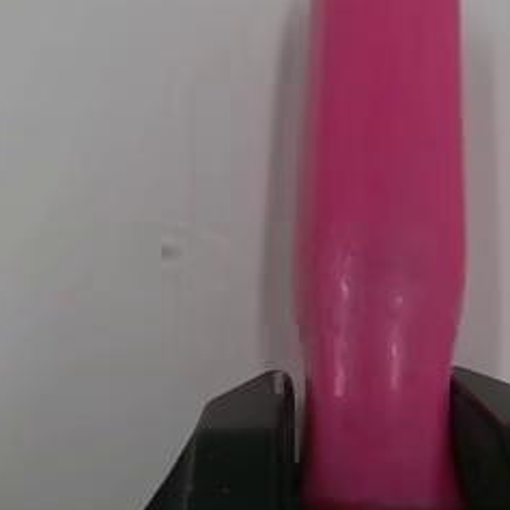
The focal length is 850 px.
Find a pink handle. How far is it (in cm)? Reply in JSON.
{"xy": [381, 244], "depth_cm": 9.4}
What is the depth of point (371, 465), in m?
0.085
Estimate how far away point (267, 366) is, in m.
0.110
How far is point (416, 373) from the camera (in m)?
0.089
